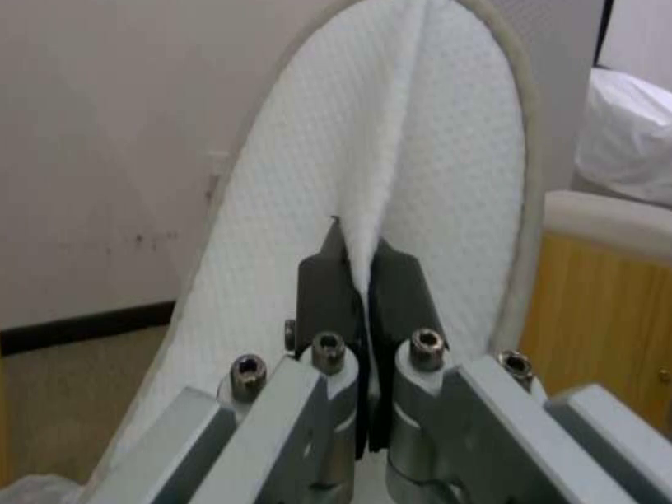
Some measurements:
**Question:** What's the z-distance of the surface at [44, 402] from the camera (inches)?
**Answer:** Around 32.4 in

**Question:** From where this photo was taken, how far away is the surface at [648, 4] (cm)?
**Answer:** Around 218.8 cm

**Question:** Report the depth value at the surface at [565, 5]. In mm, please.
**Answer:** Around 910 mm

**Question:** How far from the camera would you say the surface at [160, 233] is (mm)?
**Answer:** Around 1085 mm

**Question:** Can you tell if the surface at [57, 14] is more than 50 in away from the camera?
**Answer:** Nope

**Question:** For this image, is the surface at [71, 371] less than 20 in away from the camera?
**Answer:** Nope

